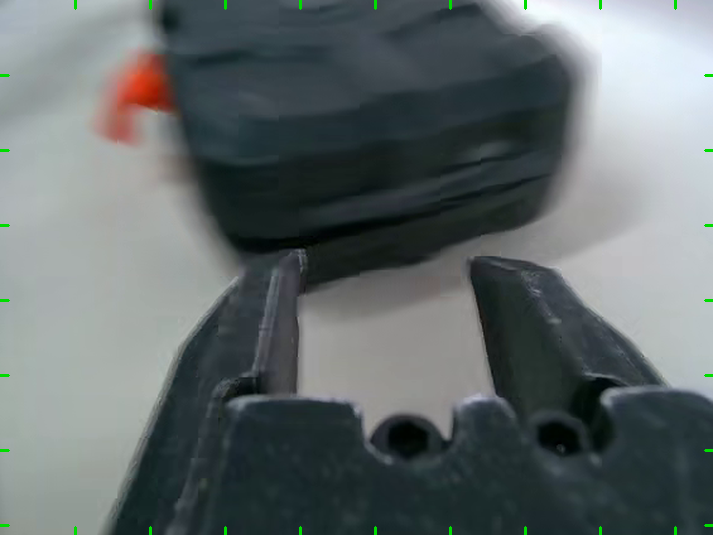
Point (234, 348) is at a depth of 7 centimetres.
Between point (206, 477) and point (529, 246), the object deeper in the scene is point (529, 246).
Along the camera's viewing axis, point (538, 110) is 17 centimetres out.
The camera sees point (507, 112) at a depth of 16 centimetres.
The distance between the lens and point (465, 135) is 16 centimetres.
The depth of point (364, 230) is 17 centimetres.
